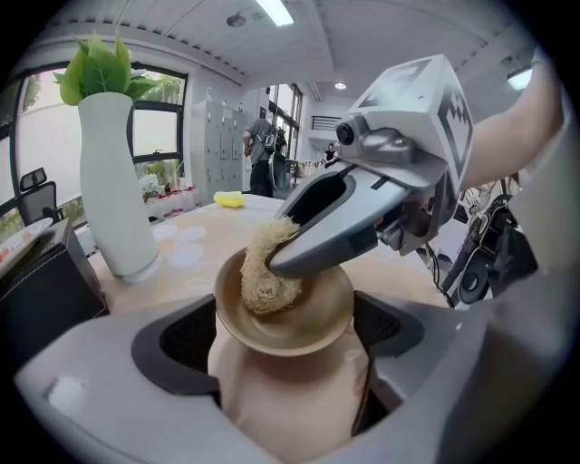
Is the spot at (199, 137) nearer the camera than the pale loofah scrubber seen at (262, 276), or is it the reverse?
pale loofah scrubber seen at (262, 276)
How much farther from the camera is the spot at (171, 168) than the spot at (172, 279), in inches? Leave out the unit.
69.0
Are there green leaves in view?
Yes, there are.
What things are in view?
Bowl, loofah, white vase with leaves, table, grippers, yellow object, lockers, office chair, windows, people.
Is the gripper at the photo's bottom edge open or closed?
Open, around a bowl.
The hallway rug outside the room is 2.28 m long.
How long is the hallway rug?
The hallway rug is 2.28 m long.
